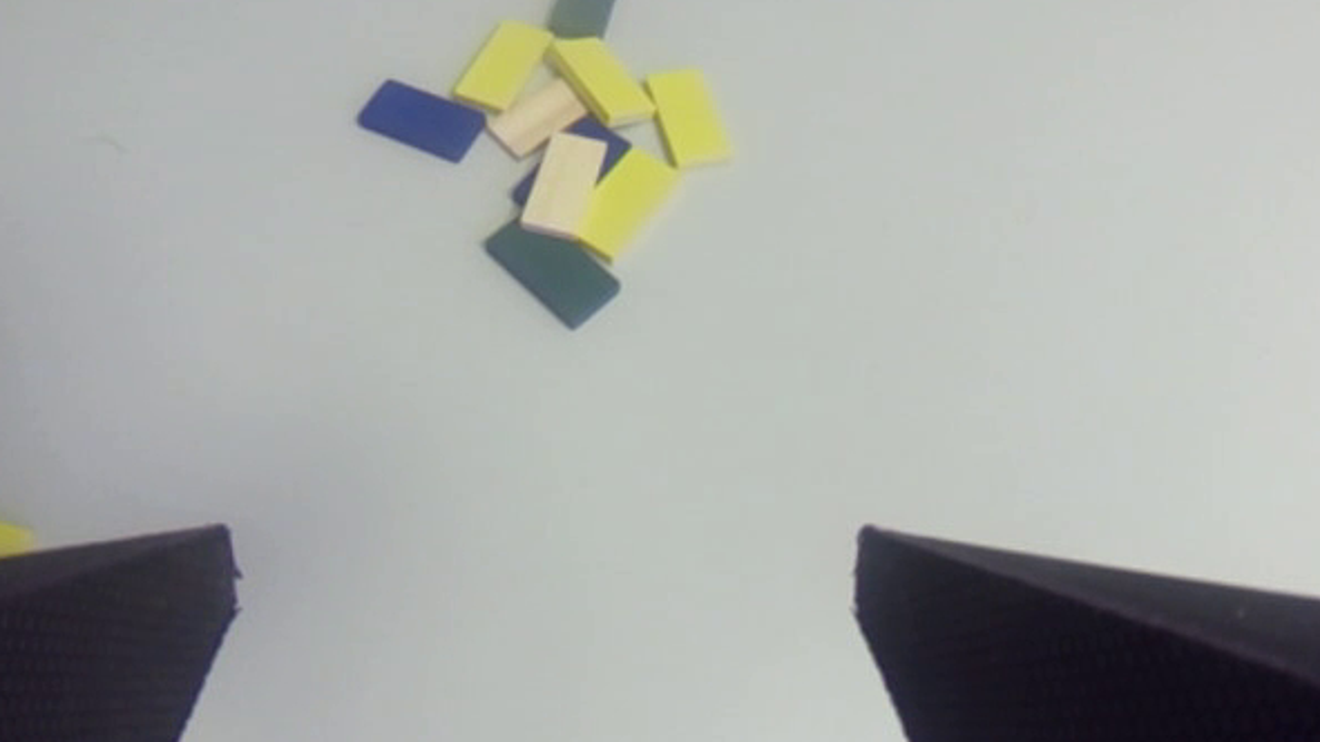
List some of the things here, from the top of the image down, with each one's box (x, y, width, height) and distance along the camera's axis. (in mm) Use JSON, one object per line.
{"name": "blue block", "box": [360, 80, 125, 83], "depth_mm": 358}
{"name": "beige wooden block", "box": [487, 83, 100, 73], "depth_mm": 362}
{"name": "dark green block", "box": [485, 221, 136, 108], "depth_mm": 328}

